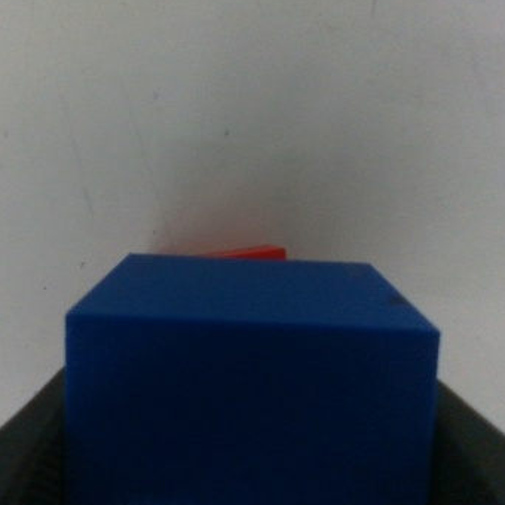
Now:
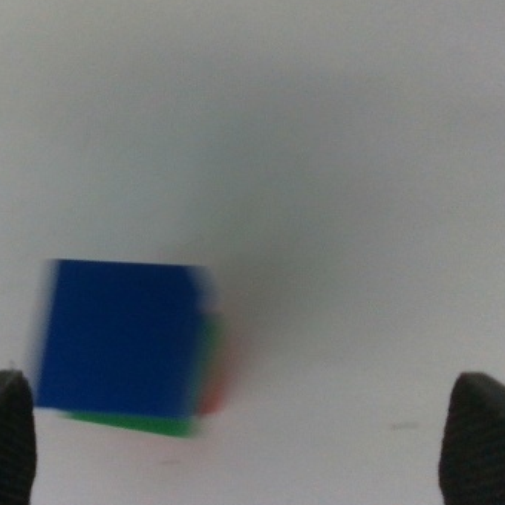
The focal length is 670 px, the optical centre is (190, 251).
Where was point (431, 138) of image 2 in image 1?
out of view
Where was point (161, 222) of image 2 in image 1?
[188, 89]
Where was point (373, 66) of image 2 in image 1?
out of view
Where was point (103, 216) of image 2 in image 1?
[97, 84]
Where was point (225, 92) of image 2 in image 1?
out of view
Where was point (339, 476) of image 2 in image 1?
hidden
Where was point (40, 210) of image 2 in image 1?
out of view
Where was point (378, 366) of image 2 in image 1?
out of view
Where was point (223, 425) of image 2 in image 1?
hidden
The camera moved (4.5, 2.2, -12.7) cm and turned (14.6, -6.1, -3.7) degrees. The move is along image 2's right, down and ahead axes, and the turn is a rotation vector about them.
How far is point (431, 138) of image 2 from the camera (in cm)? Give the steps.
Same point in image 1: out of view, so can't triangulate
Depth by eye ≈ 38.4 cm
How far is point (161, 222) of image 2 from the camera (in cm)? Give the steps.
Same point in image 1: (188, 89)
Lens distortion: small
With the camera's turn undone = (188, 89) rotated by (-14.6, 6.1, 3.7) degrees = (264, 265)
Disparity in x = 264 - 161 = 103 px
Pixels from centre = 264 - 190 = 74 px
Depth = (focal length × move right - pixels from centre × move ahead) / disparity = (670 × 4.5 - 74 × (-12.7)) / 103 = (3015 - (-939.8)) / 103 = 3954.8 / 103 = 38.4 cm
